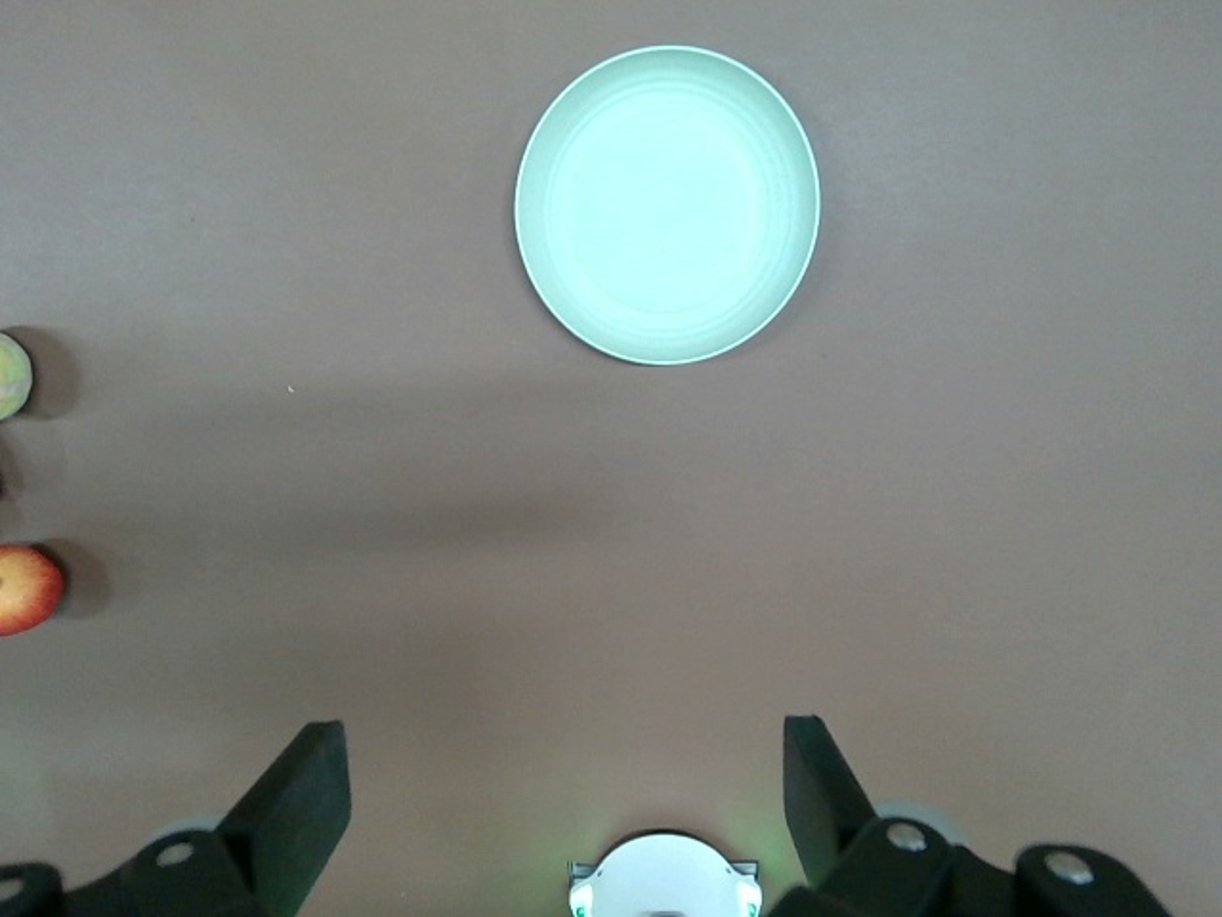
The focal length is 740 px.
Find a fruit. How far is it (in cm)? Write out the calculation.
Location: (31, 581)
Opposite edges: (32, 547), (32, 627)
Size in the image = 627 - 547 = 80 px
Real size ≈ 6.7 cm
Distance = focal length * real size / size in the image = 740 * 6.7 / 80 = 62.0 cm
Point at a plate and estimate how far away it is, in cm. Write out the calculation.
Location: (669, 195)
Opposite edges: (667, 46), (667, 363)
Size in the image = 363 - 46 = 317 px
Real size ≈ 22.6 cm
Distance = focal length * real size / size in the image = 740 * 22.6 / 317 = 52.8 cm
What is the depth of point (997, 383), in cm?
59.0
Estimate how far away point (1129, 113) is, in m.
0.536
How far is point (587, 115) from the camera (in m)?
0.542
